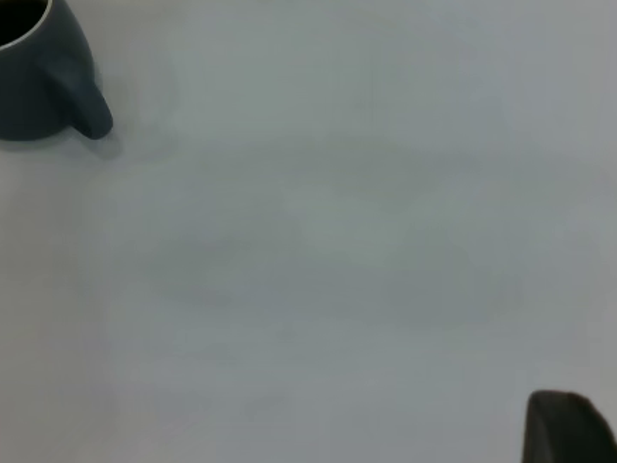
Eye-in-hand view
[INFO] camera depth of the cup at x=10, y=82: 53 cm
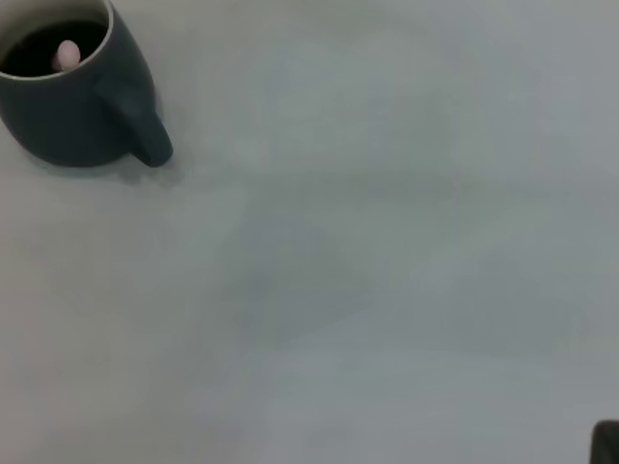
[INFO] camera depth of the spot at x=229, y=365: 52 cm
